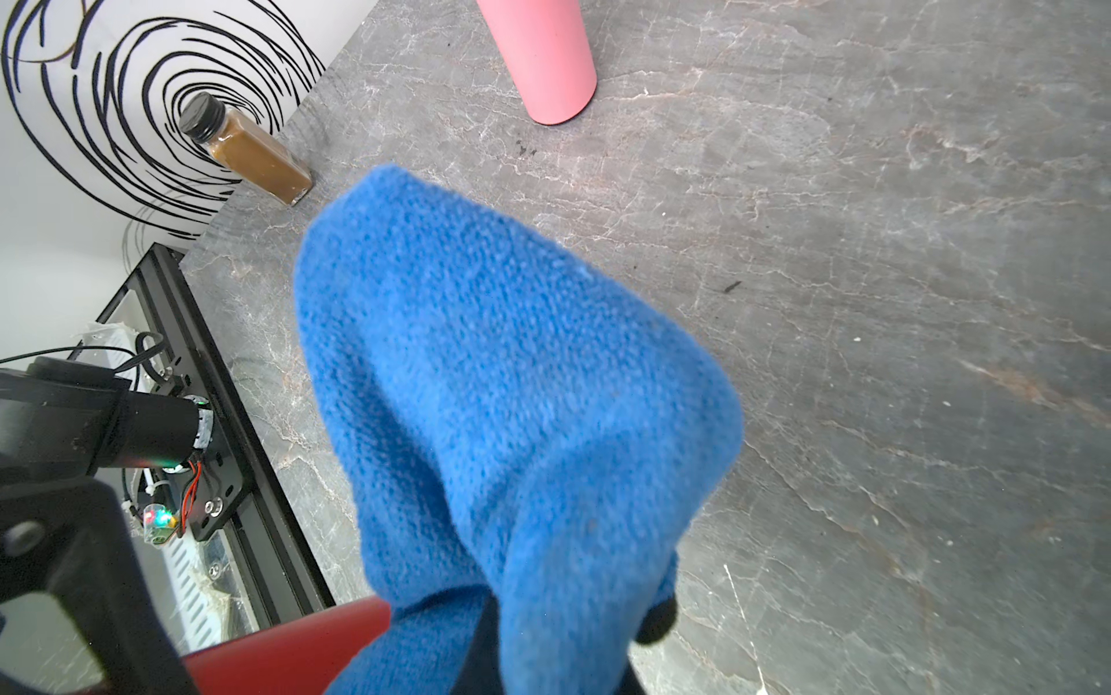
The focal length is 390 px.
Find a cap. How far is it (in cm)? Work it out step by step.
Location: (202, 114)
Edge pixels: (188, 135), (216, 99)
Size in pixels = sqrt((216 - 188)^2 + (135 - 99)^2) = 46 px
Actual size: about 4.0 cm
Depth = focal length * actual size / size in pixels = 390 * 4.0 / 46 = 33.9 cm
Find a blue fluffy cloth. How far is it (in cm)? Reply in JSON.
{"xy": [530, 416], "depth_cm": 6.1}
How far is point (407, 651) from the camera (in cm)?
9.1
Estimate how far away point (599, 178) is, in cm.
30.7
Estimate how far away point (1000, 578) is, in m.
0.17
